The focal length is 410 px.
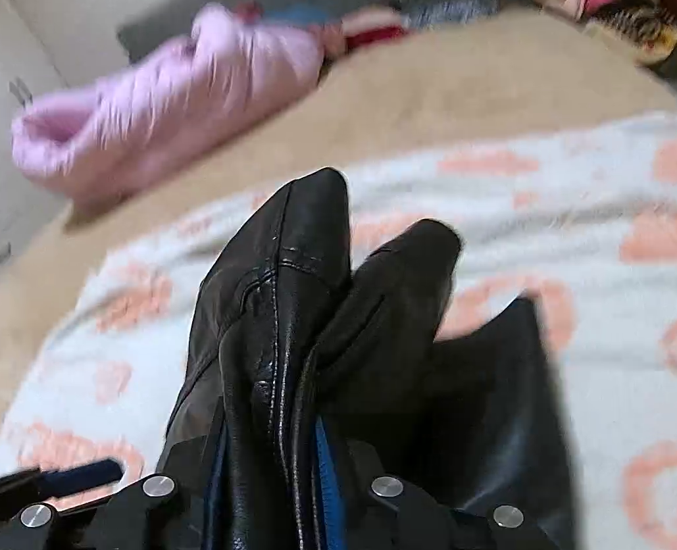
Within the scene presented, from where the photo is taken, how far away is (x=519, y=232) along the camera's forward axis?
14.75 inches

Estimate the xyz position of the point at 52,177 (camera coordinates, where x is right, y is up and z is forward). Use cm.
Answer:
(-75.9, 28.8, 87.6)

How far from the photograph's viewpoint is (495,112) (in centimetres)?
61.5

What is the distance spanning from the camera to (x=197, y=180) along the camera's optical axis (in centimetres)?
85.4

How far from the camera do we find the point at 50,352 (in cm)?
51.9

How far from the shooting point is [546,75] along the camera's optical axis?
0.685 metres

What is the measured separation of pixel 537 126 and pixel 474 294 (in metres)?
0.365

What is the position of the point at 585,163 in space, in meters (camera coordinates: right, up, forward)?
(0.314, 0.143, 0.426)

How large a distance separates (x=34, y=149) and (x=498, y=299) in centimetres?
116.2

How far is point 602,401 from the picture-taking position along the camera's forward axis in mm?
228

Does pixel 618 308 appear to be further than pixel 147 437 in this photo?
No

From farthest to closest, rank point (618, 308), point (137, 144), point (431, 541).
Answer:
point (137, 144)
point (618, 308)
point (431, 541)

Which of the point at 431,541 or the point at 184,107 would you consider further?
the point at 184,107

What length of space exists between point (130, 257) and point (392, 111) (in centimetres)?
57.0

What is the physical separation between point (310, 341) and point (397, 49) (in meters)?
1.365

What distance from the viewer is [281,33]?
3.551ft

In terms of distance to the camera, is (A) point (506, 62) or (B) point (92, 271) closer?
(B) point (92, 271)

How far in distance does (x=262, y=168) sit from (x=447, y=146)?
0.357m

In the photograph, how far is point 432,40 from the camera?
3.858 ft

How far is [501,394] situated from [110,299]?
0.548 meters

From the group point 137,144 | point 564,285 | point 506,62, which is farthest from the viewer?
point 137,144

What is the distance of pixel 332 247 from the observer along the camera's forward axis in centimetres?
15.2

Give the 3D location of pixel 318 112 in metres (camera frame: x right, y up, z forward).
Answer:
(-0.038, 0.393, 0.921)
